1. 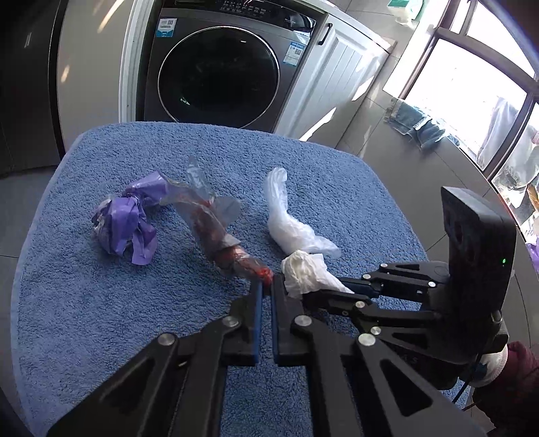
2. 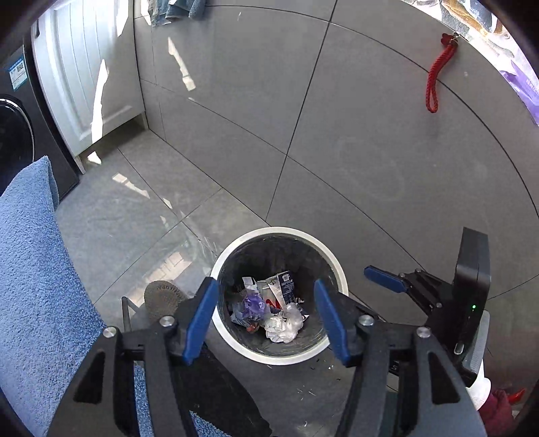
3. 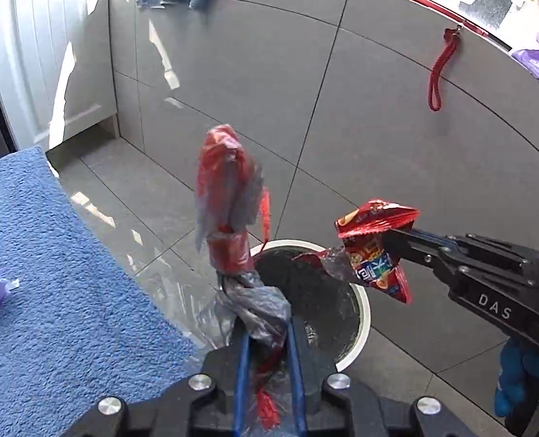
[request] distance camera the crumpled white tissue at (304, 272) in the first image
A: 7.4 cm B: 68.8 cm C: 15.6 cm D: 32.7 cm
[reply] C
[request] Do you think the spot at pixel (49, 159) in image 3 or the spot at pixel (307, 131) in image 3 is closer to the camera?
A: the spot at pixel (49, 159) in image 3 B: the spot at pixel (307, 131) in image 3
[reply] B
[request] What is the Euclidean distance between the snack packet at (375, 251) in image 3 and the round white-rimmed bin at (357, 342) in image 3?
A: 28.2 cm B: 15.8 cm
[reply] A
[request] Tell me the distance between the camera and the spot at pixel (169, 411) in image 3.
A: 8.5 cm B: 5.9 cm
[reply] B
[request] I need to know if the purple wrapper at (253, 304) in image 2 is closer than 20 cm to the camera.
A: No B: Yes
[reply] A
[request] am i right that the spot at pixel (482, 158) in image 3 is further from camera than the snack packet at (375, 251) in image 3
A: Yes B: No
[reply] A
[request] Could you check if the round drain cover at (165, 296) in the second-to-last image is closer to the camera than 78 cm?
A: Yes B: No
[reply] A
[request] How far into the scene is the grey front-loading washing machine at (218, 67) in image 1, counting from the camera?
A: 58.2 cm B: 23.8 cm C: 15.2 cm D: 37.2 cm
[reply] A
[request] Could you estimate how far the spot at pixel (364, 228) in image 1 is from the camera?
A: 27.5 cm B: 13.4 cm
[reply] A
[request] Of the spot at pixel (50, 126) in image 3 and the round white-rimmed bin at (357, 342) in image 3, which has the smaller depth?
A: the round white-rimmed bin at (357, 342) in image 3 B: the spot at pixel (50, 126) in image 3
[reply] A
